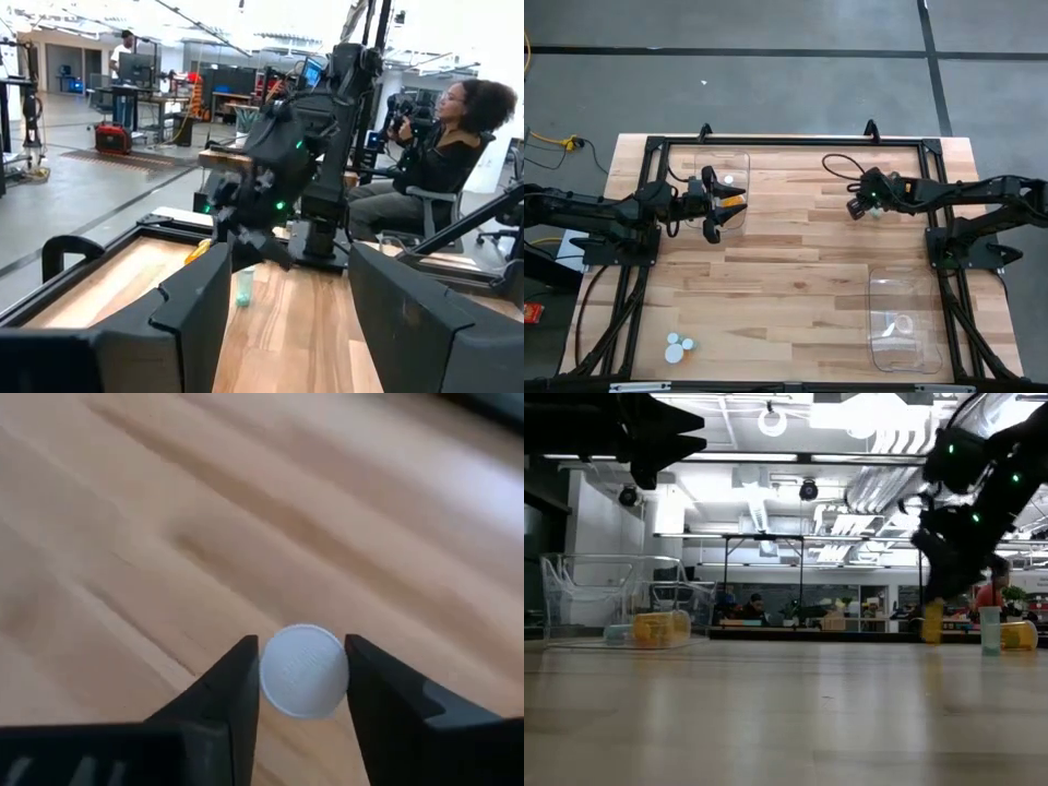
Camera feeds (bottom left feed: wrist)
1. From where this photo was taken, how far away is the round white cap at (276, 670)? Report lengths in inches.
The depth is 3.7 in.
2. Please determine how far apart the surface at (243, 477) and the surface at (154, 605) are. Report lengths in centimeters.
Somewhere around 9.3 cm.
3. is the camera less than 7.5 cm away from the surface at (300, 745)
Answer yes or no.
No.
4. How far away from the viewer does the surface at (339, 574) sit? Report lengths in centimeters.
The surface at (339, 574) sits about 19.2 cm away.
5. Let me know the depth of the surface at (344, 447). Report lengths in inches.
Maybe 8.7 in.
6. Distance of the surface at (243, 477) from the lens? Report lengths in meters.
Roughly 0.216 m.
